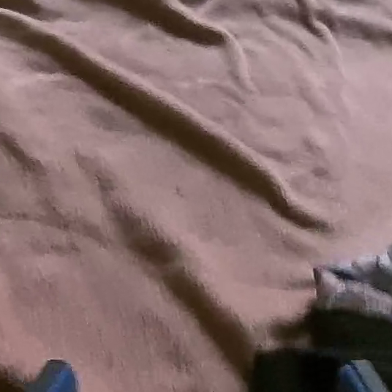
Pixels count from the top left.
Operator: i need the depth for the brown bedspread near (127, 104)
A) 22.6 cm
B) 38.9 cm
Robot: A)
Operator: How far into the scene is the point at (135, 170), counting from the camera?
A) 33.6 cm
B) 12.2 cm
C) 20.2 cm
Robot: C)
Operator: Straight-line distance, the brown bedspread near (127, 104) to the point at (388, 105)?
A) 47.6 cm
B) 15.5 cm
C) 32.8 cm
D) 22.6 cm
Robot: B)
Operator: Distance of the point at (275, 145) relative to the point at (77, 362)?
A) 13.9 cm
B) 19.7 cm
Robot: A)
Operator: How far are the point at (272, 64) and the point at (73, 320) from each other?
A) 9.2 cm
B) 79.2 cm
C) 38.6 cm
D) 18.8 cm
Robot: D)
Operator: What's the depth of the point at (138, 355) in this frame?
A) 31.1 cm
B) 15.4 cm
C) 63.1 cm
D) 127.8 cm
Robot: B)
